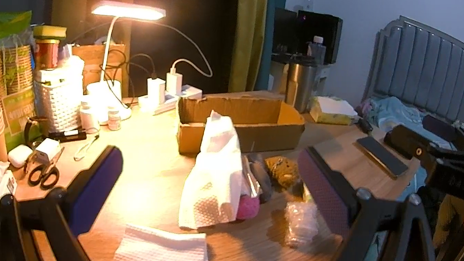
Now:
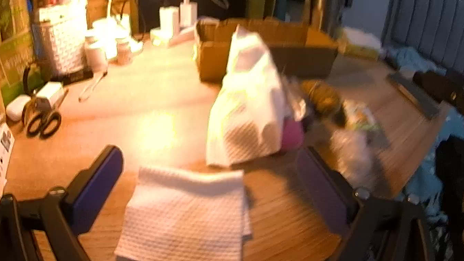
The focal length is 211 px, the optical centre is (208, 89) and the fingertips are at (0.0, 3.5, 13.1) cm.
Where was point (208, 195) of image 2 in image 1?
[177, 249]
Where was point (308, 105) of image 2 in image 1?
[267, 182]
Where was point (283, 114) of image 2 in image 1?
[240, 192]
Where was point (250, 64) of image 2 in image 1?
[220, 146]
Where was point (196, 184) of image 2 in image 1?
[169, 241]
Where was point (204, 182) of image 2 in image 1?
[175, 240]
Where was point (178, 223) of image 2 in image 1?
out of view
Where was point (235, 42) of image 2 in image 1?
[209, 124]
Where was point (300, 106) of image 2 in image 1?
[256, 186]
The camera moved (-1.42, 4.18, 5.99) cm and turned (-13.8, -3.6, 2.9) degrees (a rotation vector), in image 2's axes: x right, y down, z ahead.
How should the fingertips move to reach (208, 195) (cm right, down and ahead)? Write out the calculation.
Same point in image 1: (177, 249)
Lens distortion: too large to triangulate
Depth ~ 17.3 cm
Right of the camera ~ 0.0 cm
Down from the camera ~ 9.5 cm
Offset = (right, down, depth) - fingertips = (0.0, 9.5, 17.3) - (0.0, 3.5, 13.1) = (0.0, 6.0, 4.2) cm
Between the fingers? no
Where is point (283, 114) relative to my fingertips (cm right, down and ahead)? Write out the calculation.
Same point in image 1: (240, 192)
Lens distortion: significant, but it mostly cancels in the depth
Without the rotation = (240, 192) rotated by (13.8, 3.6, -2.9) degrees = (254, 134)
Parallax in x = 254 - 283 = -29 px
Pixels from centre = 254 - 208 = 46 px
Depth = (focal length * move right - pixels from centre * move ahead) / parallax = (211 * (-1.42) - 46 * 5.99) / (-29) = (-299.62 - 275.54) / (-29) = -575.16 / (-29) = 19.8 cm
Right of the camera ~ 7.5 cm
Down from the camera ~ 2.5 cm
Offset = (right, down, depth) - fingertips = (7.5, 2.5, 19.8) - (0.0, 3.5, 13.1) = (7.5, -1.0, 6.7) cm
Between the fingers? no
